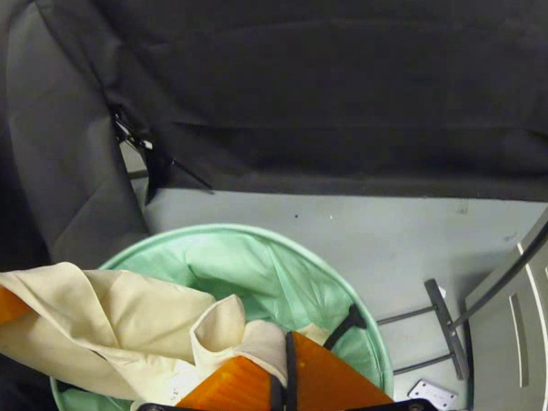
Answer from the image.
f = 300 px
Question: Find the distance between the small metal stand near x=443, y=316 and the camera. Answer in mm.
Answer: 615

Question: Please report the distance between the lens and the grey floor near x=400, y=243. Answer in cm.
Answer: 80.6

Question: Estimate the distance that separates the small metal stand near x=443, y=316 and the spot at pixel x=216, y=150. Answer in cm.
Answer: 94.2

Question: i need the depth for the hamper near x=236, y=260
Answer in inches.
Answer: 13.6

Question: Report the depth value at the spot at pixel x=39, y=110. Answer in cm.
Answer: 62.3

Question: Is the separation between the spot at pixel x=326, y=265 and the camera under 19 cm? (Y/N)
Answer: N.

